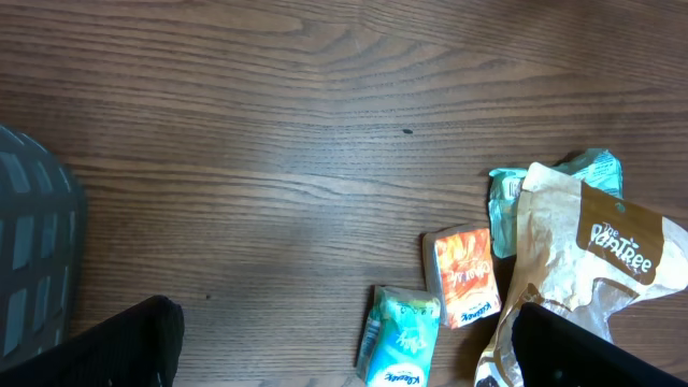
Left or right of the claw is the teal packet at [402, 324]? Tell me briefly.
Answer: Easy: right.
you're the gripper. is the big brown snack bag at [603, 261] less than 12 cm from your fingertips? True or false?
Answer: False.
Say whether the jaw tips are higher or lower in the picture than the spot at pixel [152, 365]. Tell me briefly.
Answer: The jaw tips are higher in the picture.
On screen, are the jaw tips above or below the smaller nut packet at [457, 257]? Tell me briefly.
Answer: The jaw tips appear below the smaller nut packet at [457, 257] in the frame.
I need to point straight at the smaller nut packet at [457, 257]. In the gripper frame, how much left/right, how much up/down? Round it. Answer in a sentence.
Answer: Move 9 cm right and 9 cm down.
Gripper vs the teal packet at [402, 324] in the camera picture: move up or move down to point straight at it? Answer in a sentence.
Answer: The answer is down.
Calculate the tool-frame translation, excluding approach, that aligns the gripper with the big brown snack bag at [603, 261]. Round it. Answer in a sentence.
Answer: Move 19 cm right and 9 cm down.
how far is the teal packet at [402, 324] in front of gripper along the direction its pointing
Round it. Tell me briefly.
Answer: Around 12 cm forward.
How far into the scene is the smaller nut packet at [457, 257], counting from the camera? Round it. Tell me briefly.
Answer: 28 cm or so.
